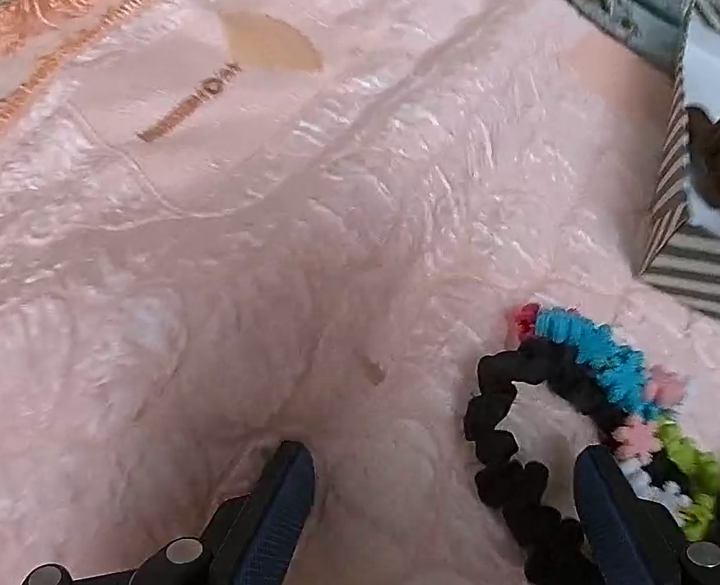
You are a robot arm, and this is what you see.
(1) Seen from the camera, which is farther off, pixel x=641, y=448 or pixel x=28, y=192?
(A) pixel x=28, y=192 (B) pixel x=641, y=448
Solution: (A)
(2) What distance is there between pixel x=556, y=542 and pixel x=641, y=448?
(A) 0.033 m (B) 0.016 m
Solution: (A)
(3) what is the distance from camera to pixel x=420, y=105 minus the distance to pixel x=331, y=325
(A) 0.040 m (B) 0.024 m
Solution: (A)
